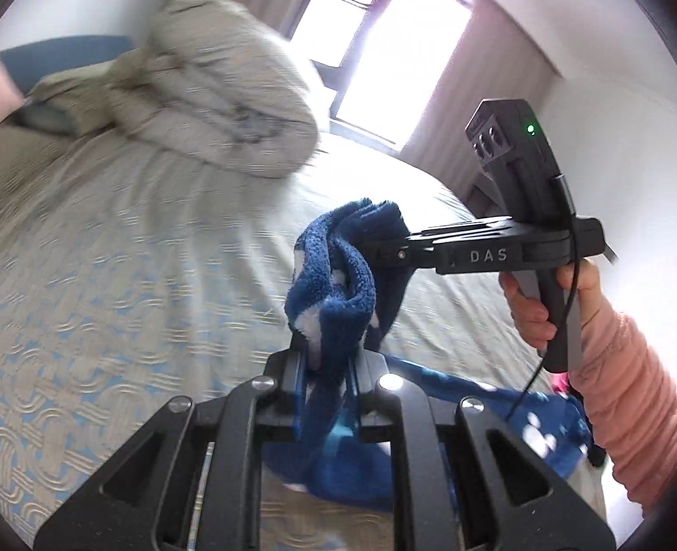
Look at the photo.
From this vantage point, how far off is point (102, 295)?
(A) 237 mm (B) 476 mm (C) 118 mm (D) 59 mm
(A)
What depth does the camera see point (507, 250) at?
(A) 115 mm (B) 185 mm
(A)
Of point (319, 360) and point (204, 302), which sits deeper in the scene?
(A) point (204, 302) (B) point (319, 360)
(A)
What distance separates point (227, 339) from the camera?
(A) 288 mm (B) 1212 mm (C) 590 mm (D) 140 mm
(A)
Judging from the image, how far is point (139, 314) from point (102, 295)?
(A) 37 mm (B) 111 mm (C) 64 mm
(C)
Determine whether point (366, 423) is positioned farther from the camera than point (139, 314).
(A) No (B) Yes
(A)
